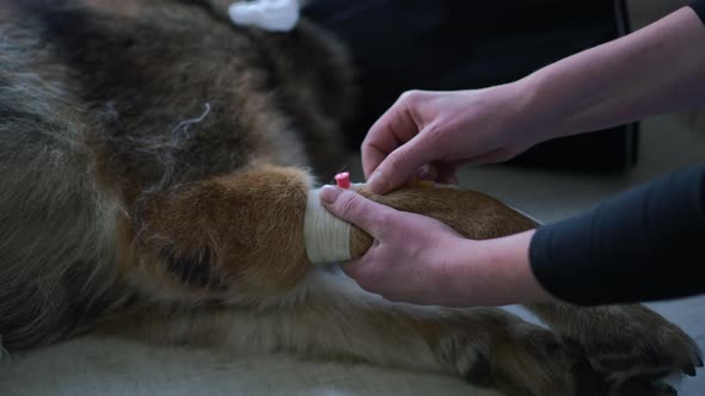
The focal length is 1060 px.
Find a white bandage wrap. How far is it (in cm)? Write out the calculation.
Pixel: (325, 233)
Endpoints: (308, 191), (336, 261)
Apparent span = √((336 − 308)² + (261 − 191)²) = 75 px
Physical span ≈ 5.8 cm
Depth = focal length × physical span / apparent span = 1060 × 5.8 / 75 = 82.0 cm
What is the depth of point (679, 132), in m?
1.153
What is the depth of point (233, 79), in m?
0.930
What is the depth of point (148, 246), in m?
0.826
